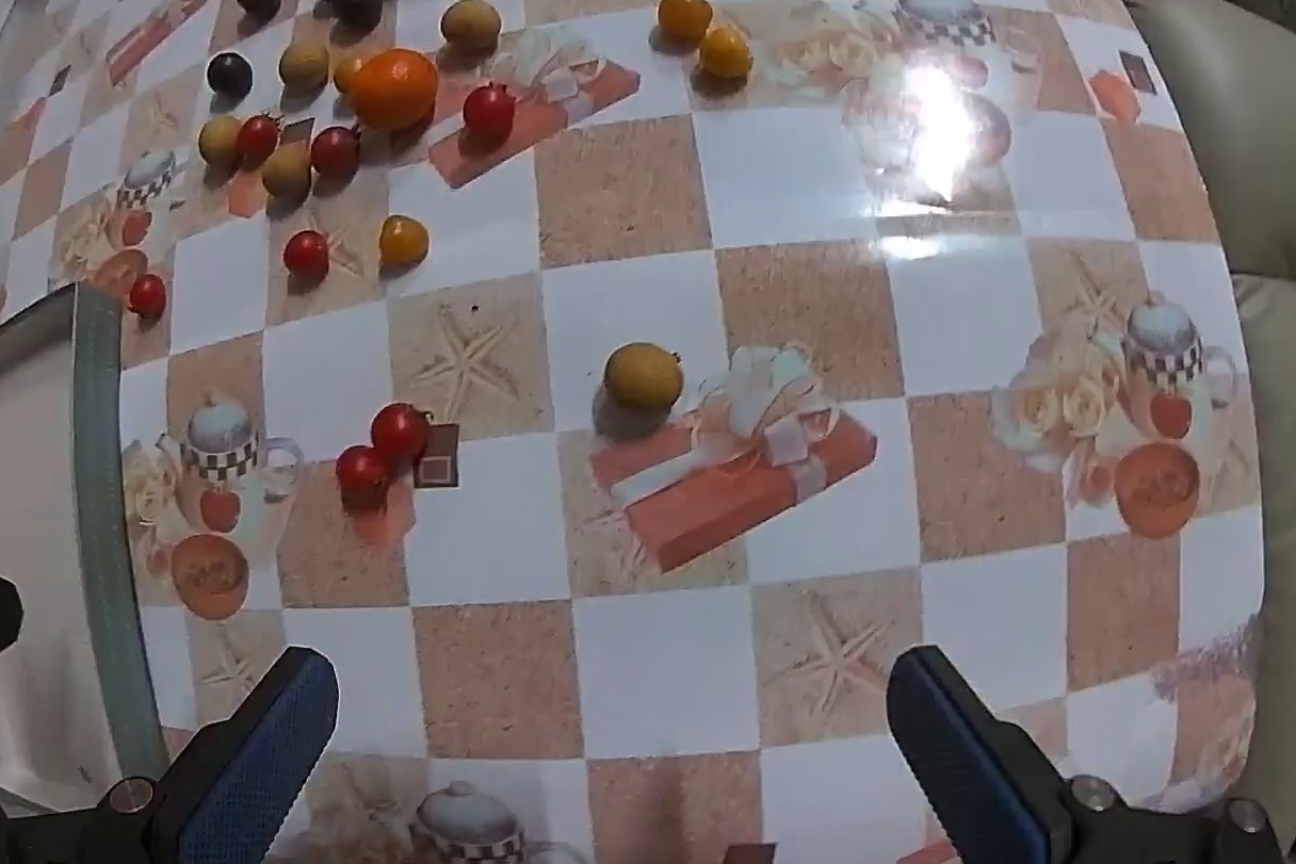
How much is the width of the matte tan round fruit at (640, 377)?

1.0 inches.

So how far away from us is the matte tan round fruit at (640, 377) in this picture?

8.6 inches.

